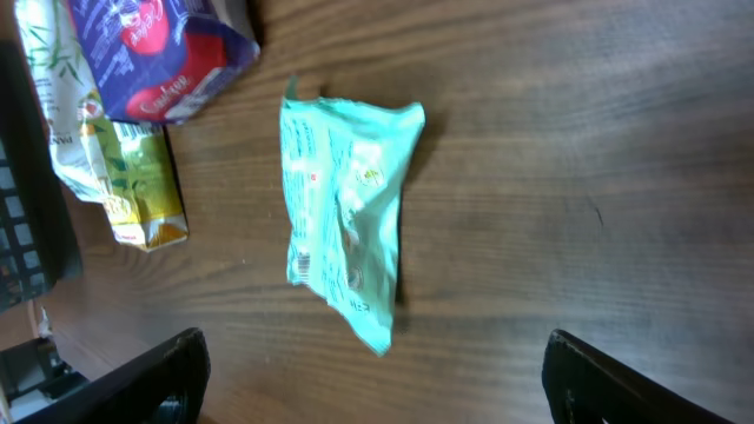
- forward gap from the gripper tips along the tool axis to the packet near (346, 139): 3.6 in
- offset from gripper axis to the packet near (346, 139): Left by 0.5 in, then up by 1.2 in
